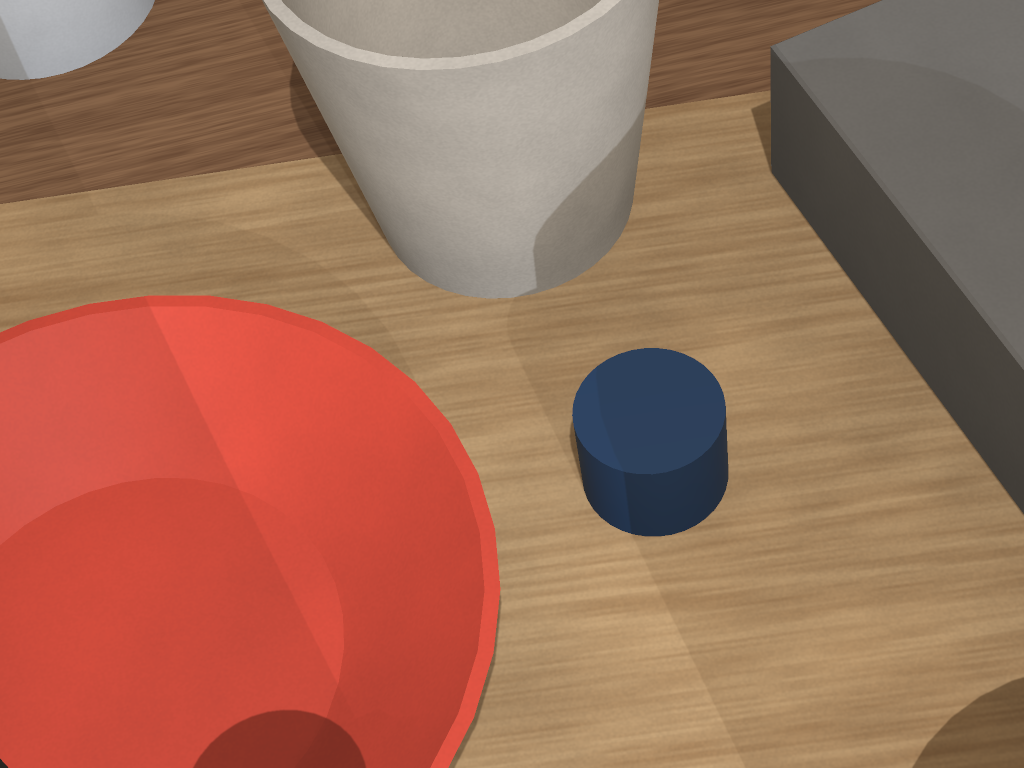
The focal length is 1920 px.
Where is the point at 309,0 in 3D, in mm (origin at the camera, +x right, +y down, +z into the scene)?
(-43, -81, 406)

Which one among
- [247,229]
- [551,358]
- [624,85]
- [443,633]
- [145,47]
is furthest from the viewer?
[145,47]

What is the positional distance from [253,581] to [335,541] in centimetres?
1.8

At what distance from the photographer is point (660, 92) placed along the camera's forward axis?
0.463m

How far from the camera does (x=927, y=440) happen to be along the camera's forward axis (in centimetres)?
39.7

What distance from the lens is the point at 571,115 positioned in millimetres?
378

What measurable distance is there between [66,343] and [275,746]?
4.00 inches

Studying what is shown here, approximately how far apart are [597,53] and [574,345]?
77mm

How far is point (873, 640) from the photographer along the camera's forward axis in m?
0.372

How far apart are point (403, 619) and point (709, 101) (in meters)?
0.157

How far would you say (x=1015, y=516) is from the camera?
0.384 m

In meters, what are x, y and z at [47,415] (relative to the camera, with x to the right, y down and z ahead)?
(-0.099, 0.007, 0.410)

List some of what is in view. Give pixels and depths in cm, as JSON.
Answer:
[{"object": "cylinder", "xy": [652, 441], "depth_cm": 37.6}]

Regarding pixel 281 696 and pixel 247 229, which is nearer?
pixel 281 696

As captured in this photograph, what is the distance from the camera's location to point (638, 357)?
38.8 centimetres

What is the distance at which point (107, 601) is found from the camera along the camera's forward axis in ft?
1.286

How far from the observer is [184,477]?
40.8 cm

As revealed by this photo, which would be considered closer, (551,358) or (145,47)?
(551,358)
